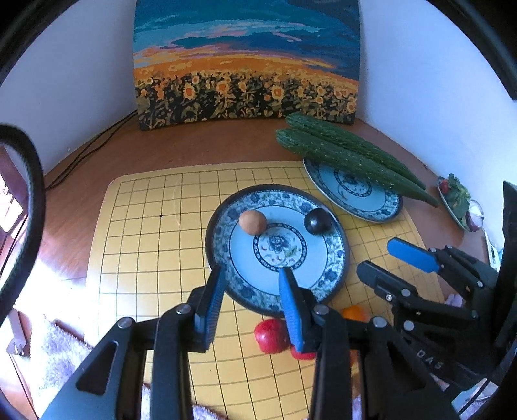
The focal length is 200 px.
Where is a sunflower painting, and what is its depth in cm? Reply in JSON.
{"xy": [207, 58], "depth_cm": 26.3}
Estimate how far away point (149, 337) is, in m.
0.065
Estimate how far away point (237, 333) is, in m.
0.152
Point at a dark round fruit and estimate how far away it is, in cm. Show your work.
Position in the image: (318, 220)
Endpoints: (311, 210), (324, 232)
Size in pixels = sqrt((324 - 311)^2 + (232 - 210)^2) = 26 px
Actual size ≈ 2.7 cm
Distance = focal length * actual size / size in pixels = 200 * 2.7 / 26 = 20.8 cm
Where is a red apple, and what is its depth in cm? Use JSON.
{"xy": [271, 336], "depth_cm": 12.9}
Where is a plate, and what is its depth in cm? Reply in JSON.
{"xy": [318, 260], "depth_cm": 19.4}
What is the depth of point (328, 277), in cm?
18.1
